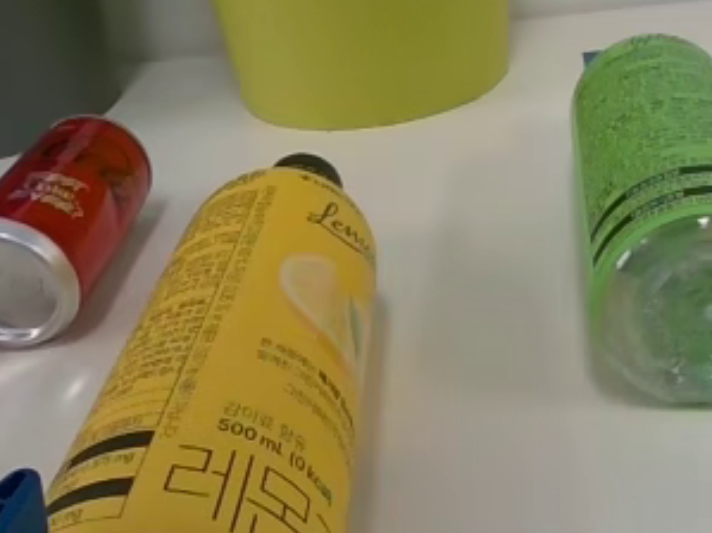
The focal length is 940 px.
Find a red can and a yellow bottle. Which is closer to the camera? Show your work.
Red can: at (41, 229), depth ≈ 32.8 cm
Yellow bottle: at (220, 431), depth ≈ 18.6 cm
Depths: 18.6 < 32.8
Closer to the camera: yellow bottle
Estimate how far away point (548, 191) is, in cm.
39.9
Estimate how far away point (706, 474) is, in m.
0.243
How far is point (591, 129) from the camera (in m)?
0.320
